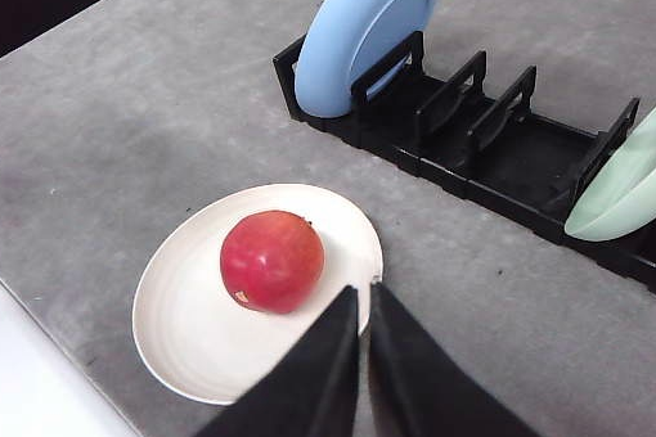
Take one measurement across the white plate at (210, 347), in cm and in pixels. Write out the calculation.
Real size ≈ 20.4 cm
Opposite edges: (138, 348), (369, 222)
Apparent size = √((369 - 138)² + (348 - 222)²) = 263 px
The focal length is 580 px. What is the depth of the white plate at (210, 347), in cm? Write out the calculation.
Depth = focal length · real size / apparent size = 580 · 20.4 / 263 = 45.0 cm
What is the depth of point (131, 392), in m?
0.44
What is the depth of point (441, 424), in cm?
7.2
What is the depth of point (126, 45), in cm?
80.4
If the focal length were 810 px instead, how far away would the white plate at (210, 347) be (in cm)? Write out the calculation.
Depth = focal length · real size / apparent size = 810 · 20.4 / 263 = 62.8 cm
